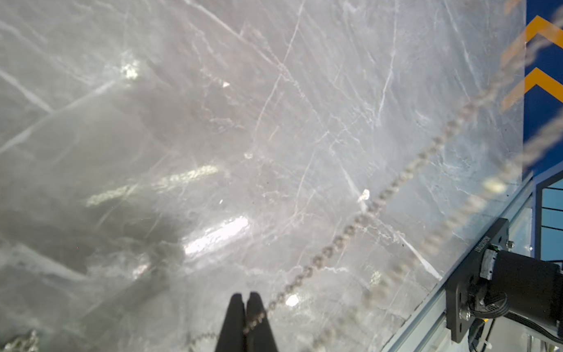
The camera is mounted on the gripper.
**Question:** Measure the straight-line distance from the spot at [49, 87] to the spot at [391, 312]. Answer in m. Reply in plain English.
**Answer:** Around 0.262 m, point to point.

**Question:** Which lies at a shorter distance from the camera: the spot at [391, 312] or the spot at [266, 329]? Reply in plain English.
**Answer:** The spot at [266, 329], I think.

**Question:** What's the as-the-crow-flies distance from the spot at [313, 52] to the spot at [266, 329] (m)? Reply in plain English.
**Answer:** Around 0.128 m, point to point.

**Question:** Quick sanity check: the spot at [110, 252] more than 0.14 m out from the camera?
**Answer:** no

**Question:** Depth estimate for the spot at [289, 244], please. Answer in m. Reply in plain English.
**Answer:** 0.154 m or so.

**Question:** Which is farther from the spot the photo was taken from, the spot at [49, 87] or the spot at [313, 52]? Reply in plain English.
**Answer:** The spot at [313, 52] is further away.

